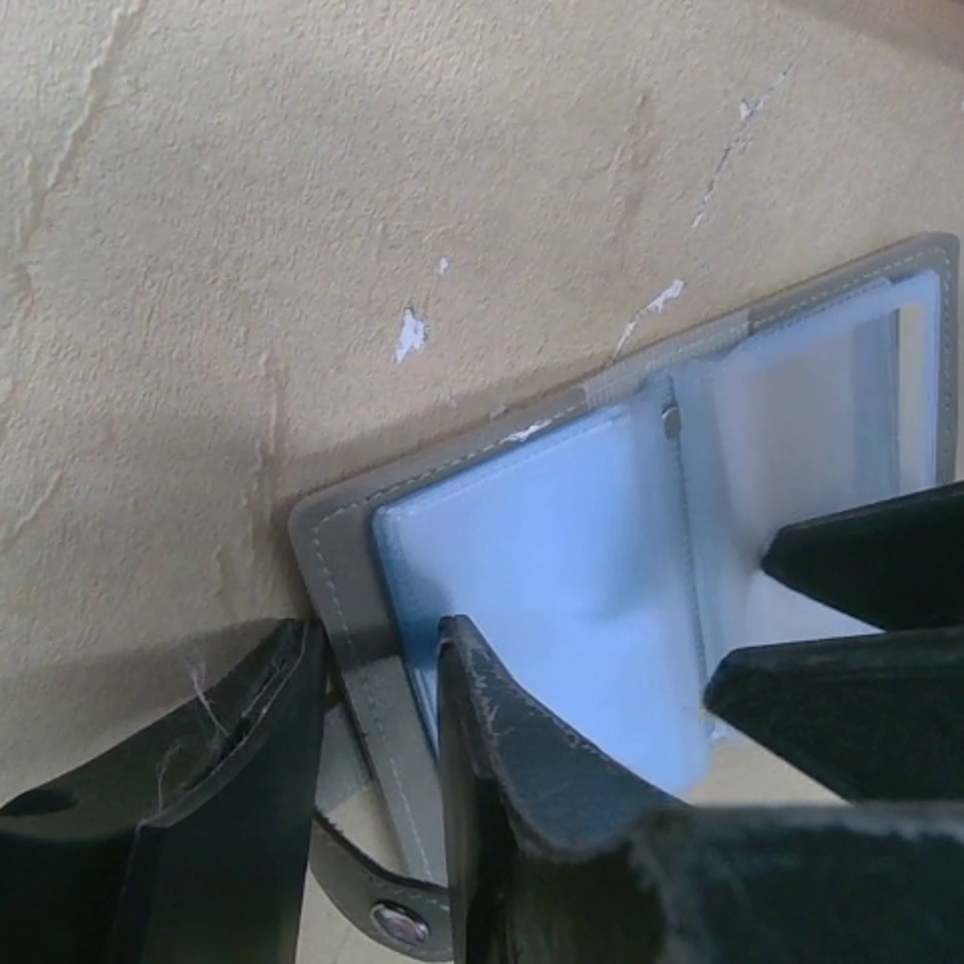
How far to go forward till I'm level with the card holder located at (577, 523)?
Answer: Approx. 2.5 cm.
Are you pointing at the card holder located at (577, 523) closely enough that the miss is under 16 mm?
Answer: No.
